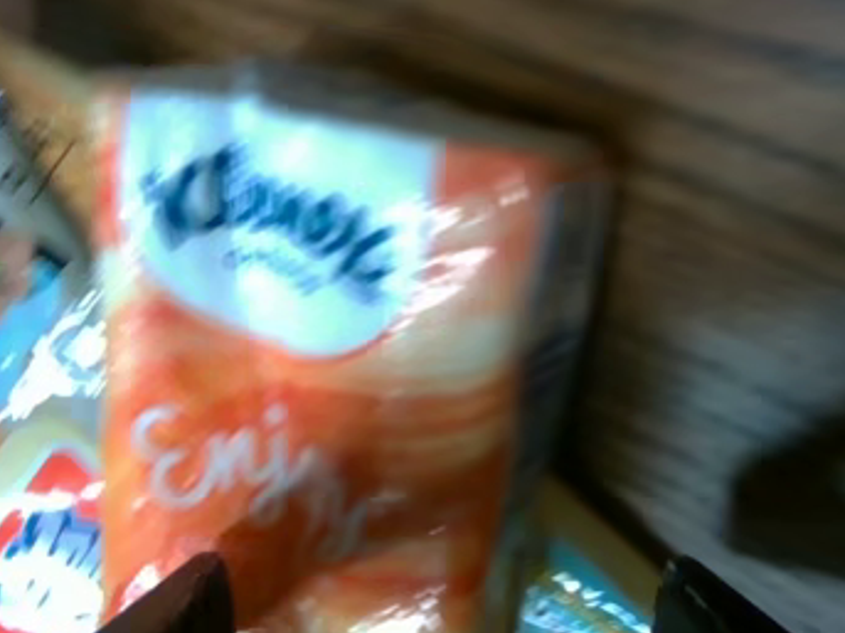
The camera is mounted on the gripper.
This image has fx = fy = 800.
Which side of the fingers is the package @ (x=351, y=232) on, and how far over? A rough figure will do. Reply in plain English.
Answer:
In the left-right direction, the package @ (x=351, y=232) is displaced from the claw by 9 mm left.
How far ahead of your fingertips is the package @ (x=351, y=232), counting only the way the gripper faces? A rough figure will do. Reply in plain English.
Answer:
The package @ (x=351, y=232) lies ahead of the gripper tips, along the gripper axis, by 5 mm.
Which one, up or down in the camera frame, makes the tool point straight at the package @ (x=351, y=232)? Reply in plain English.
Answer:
As shown by the wrist cam, the gripper reaches the package @ (x=351, y=232) in aim by moving up.
